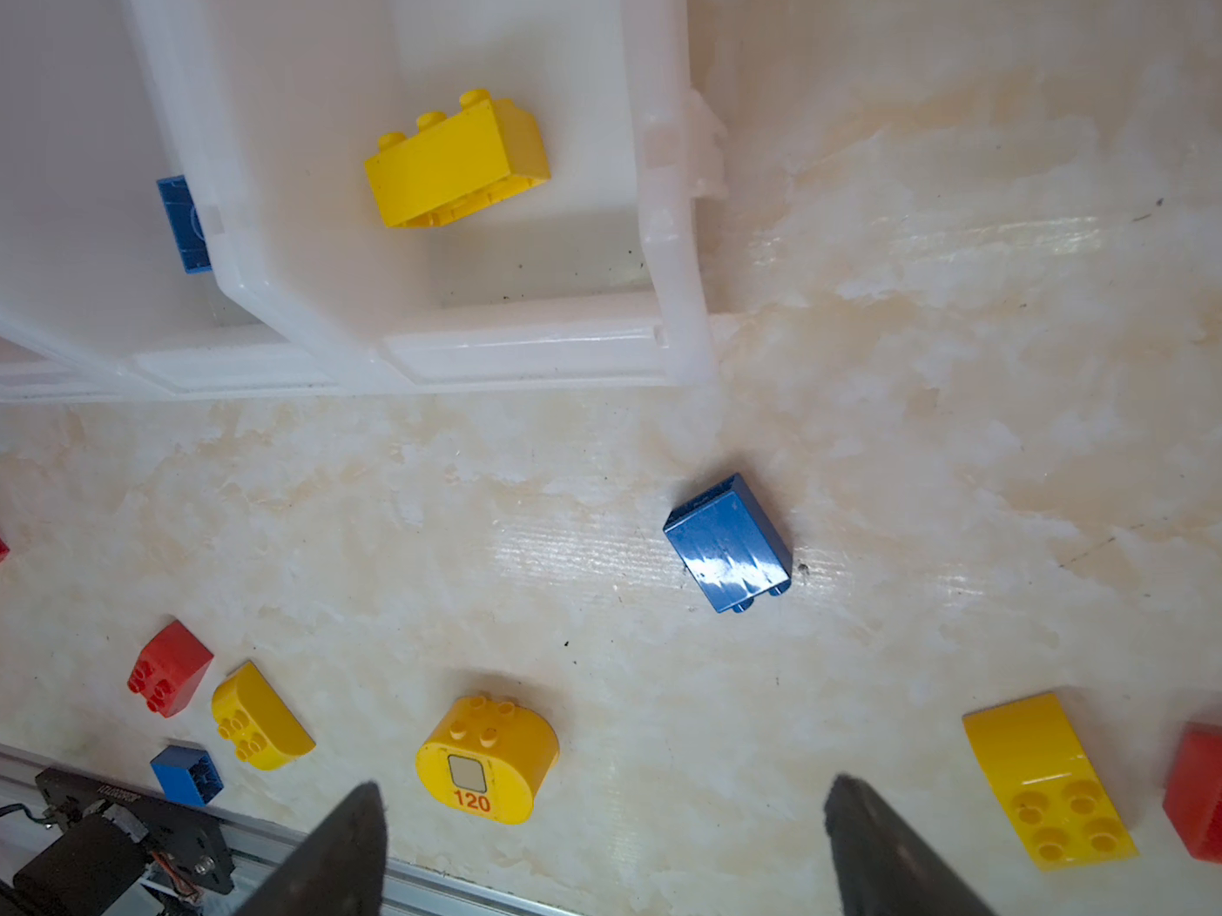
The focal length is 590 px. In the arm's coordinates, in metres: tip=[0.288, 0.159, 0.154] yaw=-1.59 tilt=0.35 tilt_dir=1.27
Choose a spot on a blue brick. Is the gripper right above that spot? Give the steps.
Blue brick: at (723, 535)
Spot straight below the gripper: (718, 501)
Gap right in the picture ≈ 0.002 m
Gap up in the picture ≈ -0.012 m
Picture right, in the arm's axes = (cos(yaw), sin(yaw)) = (cos(-1.59), sin(-1.59)) = (-0.019, -1.000)
Picture up, in the arm's axes = (-sin(yaw), cos(yaw)) = (1.000, -0.019)
Move = gap right × picture right + gap up × picture up = 0.002 × (-0.019, -1.000) + (-0.012) × (1.000, -0.019) = (-0.012, -0.002) m
Target = tip + move = (0.288, 0.159) + (-0.012, -0.002) = (0.276, 0.157) m
Distance to move = √((-0.012)² + (-0.002)²) = 0.012 m
Lined up (within 0.02 m)? 0.012 < 0.02, so yes
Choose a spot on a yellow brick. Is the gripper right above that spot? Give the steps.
Yellow brick: at (1043, 777)
Spot straight below the gripper: (718, 501)
Gap right in the picture ≈ 0.117 m
Gap up in the picture ≈ -0.080 m
Picture right, in the arm's axes = (cos(yaw), sin(yaw)) = (cos(-1.59), sin(-1.59)) = (-0.019, -1.000)
Picture up, in the arm's axes = (-sin(yaw), cos(yaw)) = (1.000, -0.019)
Move = gap right × picture right + gap up × picture up = 0.117 × (-0.019, -1.000) + (-0.080) × (1.000, -0.019) = (-0.082, -0.115) m
Target = tip + move = (0.288, 0.159) + (-0.082, -0.115) = (0.206, 0.044) m
Distance to move = √((-0.082)² + (-0.115)²) = 0.141 m
Lined up (within 0.02 m)? 0.141 ≥ 0.02, so no
